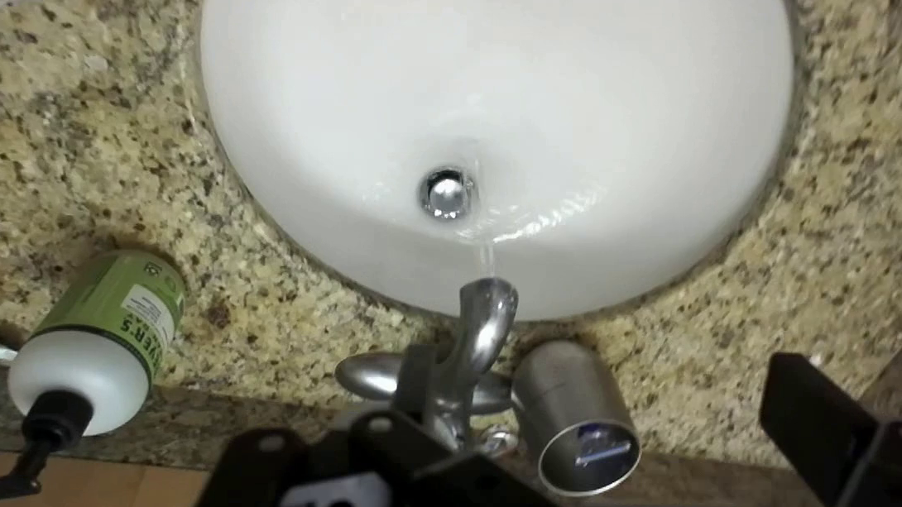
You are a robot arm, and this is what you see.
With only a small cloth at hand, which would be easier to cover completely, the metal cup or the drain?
the drain
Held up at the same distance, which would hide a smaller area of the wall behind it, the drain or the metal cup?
the drain
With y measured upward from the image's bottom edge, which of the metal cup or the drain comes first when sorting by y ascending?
the metal cup
